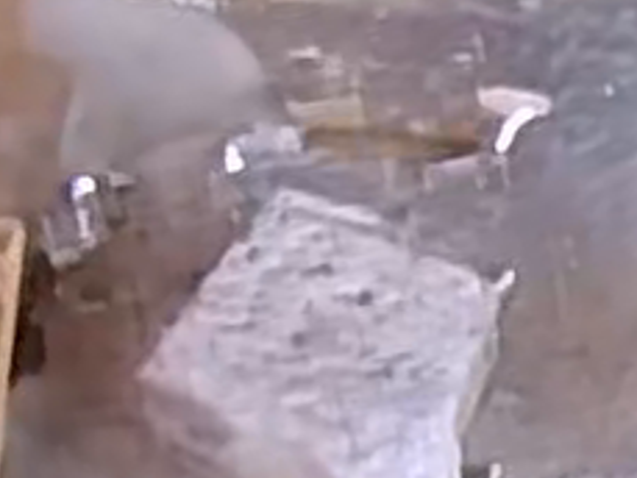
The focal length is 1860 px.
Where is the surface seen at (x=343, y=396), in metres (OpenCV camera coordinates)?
(0.010, 0.063, 0.749)

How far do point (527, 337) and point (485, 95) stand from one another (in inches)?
5.65

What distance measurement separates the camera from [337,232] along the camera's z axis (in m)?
0.785

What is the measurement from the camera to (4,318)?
0.747 m

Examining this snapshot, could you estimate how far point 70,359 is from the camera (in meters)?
0.857

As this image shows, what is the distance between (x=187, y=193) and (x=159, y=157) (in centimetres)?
2.2

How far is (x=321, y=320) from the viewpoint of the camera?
0.765 m

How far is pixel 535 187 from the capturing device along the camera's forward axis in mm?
880

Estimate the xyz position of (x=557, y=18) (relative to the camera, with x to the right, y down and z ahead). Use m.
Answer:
(0.122, -0.113, 0.943)

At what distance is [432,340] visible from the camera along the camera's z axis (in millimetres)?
759

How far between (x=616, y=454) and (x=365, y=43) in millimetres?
260

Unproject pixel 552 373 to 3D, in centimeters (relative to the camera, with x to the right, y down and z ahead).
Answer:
(10.4, 6.0, 82.6)

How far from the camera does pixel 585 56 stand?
927mm

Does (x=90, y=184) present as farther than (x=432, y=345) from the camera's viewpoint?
Yes

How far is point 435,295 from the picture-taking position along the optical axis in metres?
0.766

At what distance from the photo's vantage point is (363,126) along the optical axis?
2.997ft

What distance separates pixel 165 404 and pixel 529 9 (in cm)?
30.3

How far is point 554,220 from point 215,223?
162 mm

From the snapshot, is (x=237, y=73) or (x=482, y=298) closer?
(x=482, y=298)

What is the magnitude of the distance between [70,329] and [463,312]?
199mm
